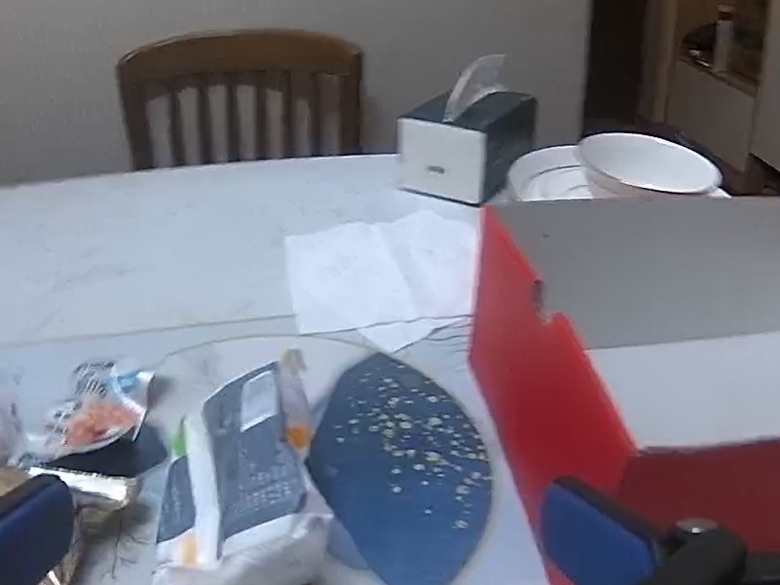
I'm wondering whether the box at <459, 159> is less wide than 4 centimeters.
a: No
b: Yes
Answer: a
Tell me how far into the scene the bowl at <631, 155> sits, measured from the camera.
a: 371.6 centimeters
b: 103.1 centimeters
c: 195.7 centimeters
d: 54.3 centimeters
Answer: d
